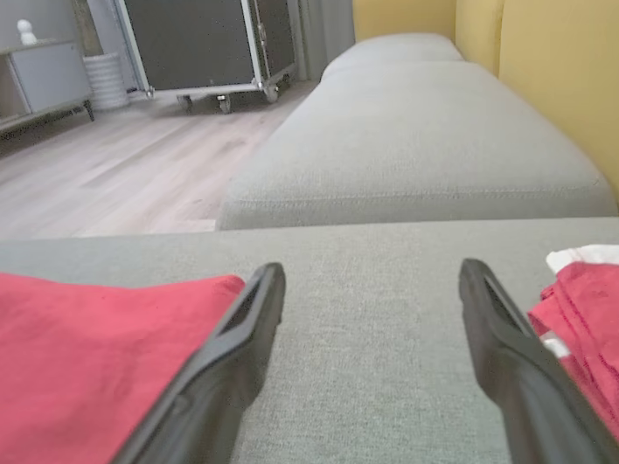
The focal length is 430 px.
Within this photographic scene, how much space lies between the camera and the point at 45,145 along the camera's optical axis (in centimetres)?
248.7

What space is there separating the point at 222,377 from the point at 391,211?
491 mm

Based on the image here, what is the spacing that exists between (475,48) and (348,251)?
1.624 meters

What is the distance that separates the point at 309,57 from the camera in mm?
3500

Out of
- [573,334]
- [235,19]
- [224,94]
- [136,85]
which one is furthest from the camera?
[136,85]

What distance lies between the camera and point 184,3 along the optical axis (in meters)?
2.445

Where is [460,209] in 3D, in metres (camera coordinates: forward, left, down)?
(0.530, -0.191, -0.029)

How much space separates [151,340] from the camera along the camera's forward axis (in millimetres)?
217

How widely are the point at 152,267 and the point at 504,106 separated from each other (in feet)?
2.323

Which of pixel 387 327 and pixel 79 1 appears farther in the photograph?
pixel 79 1

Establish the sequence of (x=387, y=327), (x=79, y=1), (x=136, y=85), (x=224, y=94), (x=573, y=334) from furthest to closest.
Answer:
(x=136, y=85) > (x=79, y=1) > (x=224, y=94) > (x=387, y=327) > (x=573, y=334)

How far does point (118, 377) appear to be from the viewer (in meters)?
0.203

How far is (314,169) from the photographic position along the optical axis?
61.6cm

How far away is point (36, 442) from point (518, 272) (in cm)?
28.7

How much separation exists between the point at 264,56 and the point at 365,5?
666mm

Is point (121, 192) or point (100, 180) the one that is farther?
point (100, 180)

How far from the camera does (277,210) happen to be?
1.913 feet

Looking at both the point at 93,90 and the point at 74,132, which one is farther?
the point at 93,90

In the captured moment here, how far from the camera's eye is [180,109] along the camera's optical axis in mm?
2954

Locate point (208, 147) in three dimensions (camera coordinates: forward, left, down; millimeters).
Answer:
(2098, 466, -396)

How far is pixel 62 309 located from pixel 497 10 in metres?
1.569

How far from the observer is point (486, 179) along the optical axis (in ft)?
1.756

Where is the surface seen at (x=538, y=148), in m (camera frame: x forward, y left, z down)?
(0.588, -0.329, -0.121)
